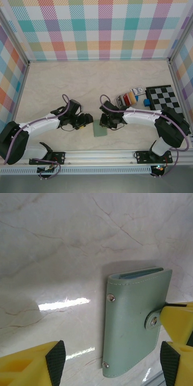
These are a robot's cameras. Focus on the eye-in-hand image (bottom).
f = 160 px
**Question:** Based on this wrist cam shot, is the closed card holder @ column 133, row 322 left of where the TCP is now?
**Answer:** no

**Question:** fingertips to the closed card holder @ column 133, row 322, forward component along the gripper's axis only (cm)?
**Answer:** 4.7 centimeters

